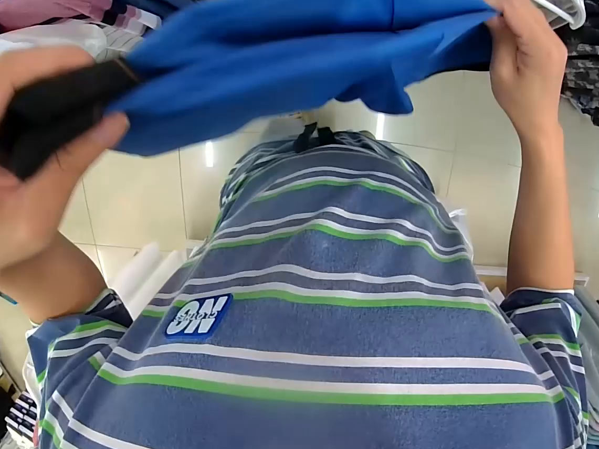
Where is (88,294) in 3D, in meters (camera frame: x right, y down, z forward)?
(-0.207, 0.065, 0.262)

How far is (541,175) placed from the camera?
223 millimetres

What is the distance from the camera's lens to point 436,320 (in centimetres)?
19.5

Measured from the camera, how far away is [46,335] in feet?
0.74

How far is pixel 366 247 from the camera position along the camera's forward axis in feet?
0.85

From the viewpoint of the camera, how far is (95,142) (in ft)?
0.35

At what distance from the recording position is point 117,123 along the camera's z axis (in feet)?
0.36

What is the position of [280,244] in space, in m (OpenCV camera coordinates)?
(-0.016, 0.016, 0.265)

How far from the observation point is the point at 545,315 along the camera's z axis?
0.814ft

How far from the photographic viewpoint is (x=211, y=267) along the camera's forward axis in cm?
26.5

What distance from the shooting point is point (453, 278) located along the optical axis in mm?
239
